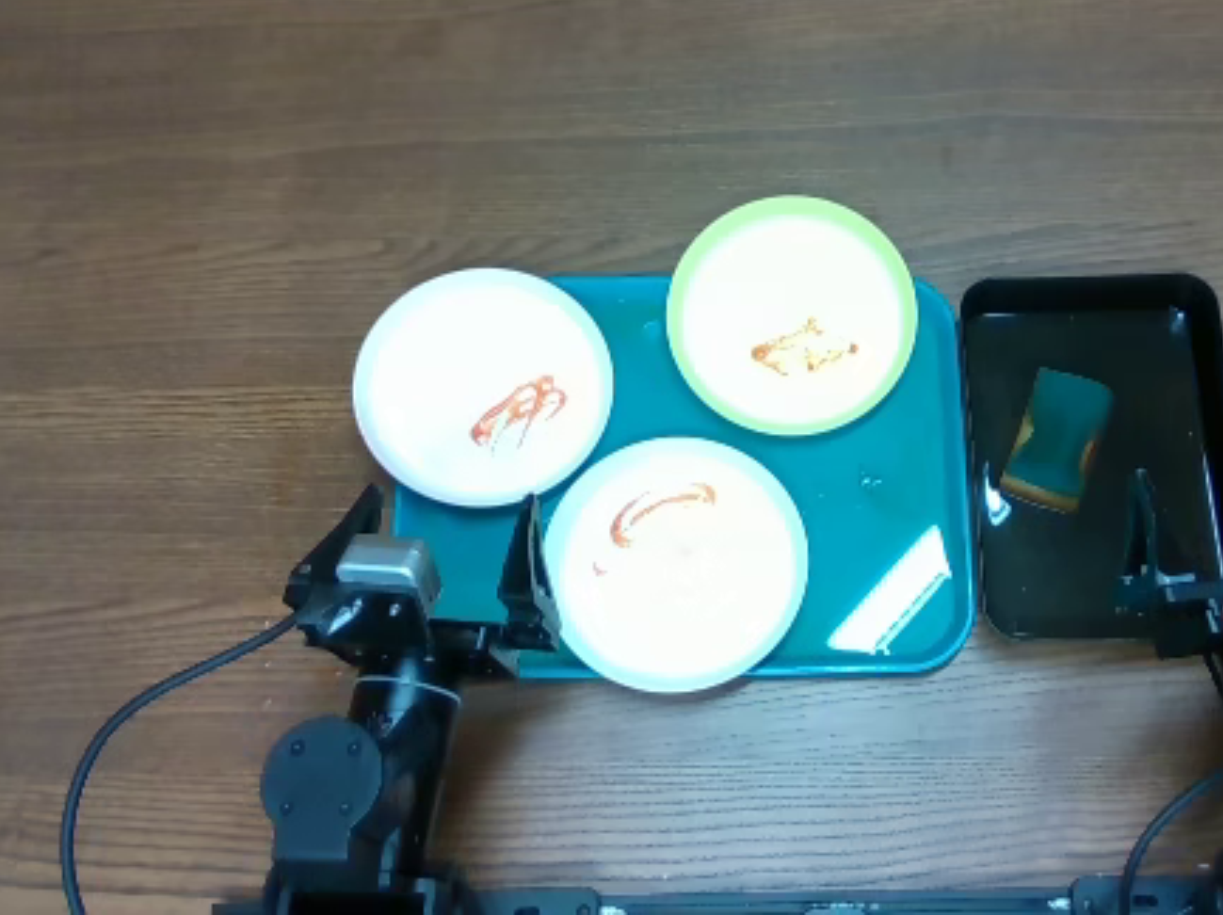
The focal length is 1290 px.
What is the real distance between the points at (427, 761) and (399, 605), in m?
0.084
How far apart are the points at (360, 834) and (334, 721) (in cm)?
5.3
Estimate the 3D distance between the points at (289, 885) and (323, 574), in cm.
16.3
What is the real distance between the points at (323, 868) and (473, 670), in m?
0.164
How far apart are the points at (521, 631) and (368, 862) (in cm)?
15.2
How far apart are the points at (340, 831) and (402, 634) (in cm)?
12.9
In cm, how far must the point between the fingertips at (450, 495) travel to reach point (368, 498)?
4.8
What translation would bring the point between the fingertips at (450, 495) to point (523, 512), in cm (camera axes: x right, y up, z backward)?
4.8, -0.8, 2.4
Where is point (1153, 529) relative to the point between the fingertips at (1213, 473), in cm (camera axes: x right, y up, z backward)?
-4.7, -2.9, 4.0
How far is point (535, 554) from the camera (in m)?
0.749
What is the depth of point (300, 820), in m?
0.587
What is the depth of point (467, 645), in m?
0.685
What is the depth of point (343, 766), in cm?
59.8
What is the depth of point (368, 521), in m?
0.767
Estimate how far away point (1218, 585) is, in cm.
68.2
